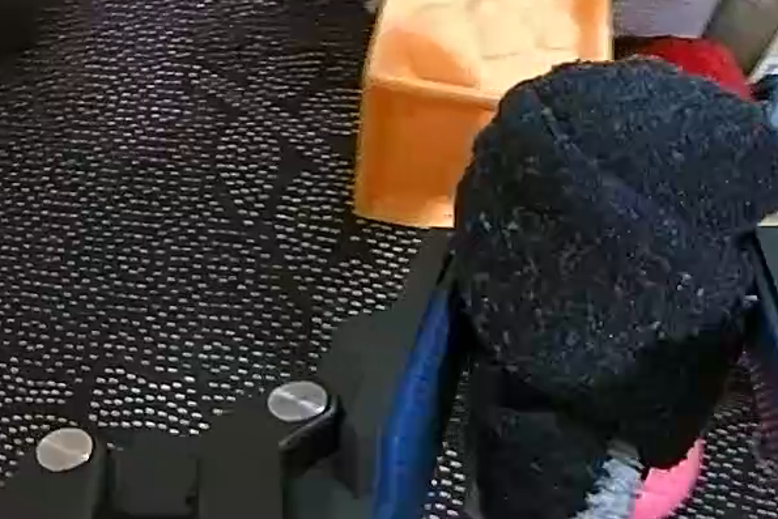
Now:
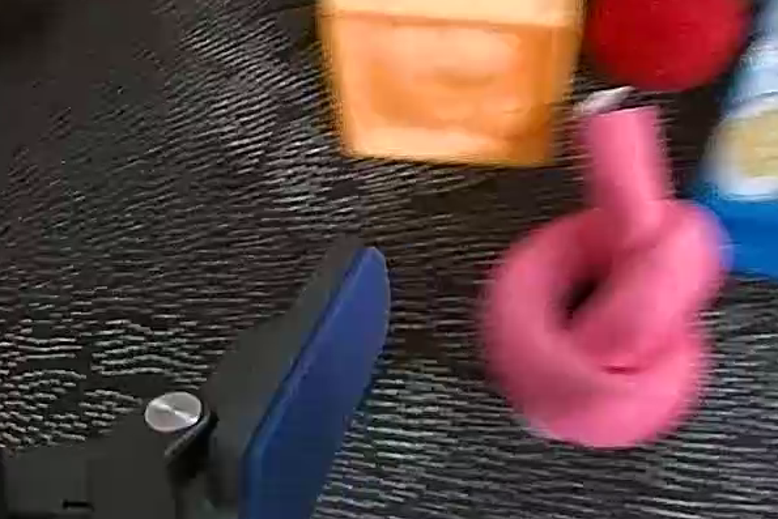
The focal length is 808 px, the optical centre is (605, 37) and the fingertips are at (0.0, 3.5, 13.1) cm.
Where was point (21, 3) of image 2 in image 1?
[13, 13]
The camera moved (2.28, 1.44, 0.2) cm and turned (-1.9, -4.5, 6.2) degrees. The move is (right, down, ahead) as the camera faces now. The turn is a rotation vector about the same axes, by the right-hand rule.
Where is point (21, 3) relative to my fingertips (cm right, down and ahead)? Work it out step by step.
Match in image 1: (13, 13)
Lens distortion: too large to triangulate
Depth by eye ≈ 20.3 cm
Right of the camera ≈ -18.2 cm
Down from the camera ≈ -1.1 cm
From the fingertips = (right, down, depth) − fingertips = (-18.2, -1.1, 20.3) − (0.0, 3.5, 13.1) = (-18.2, -4.6, 7.2) cm
Between the fingers? no
